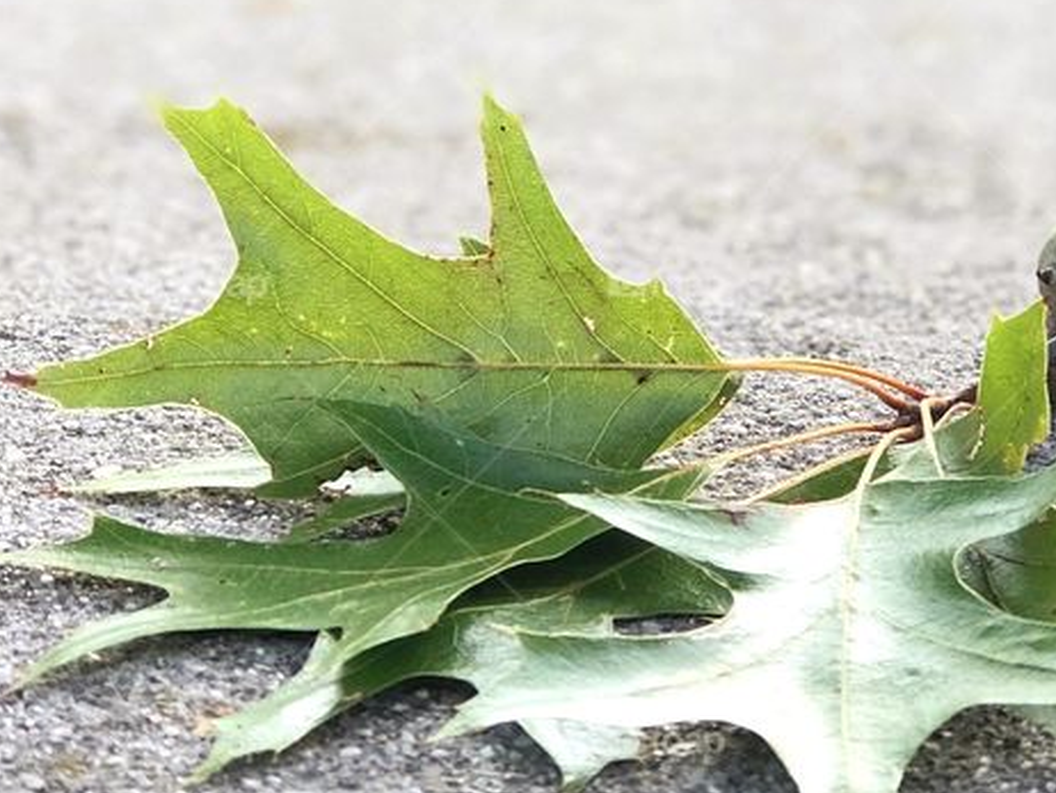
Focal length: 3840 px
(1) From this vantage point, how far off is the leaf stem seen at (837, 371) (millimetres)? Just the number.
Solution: 372
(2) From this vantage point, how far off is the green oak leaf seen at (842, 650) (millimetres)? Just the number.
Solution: 342
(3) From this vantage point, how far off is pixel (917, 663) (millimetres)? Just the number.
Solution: 341
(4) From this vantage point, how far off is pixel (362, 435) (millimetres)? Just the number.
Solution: 360
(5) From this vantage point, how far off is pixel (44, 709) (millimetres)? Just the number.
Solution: 348
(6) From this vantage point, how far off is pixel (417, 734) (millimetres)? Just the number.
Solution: 349
